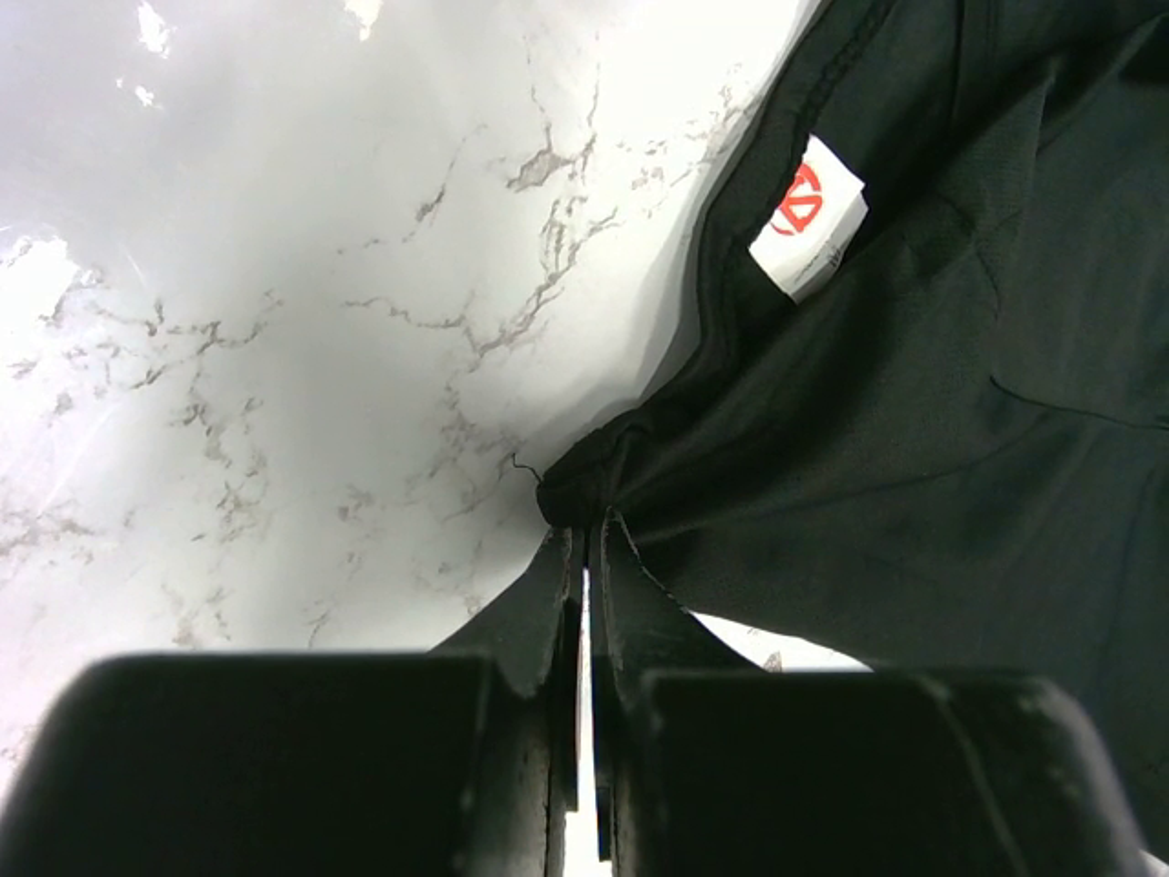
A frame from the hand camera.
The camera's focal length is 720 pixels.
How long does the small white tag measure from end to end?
0.031 meters
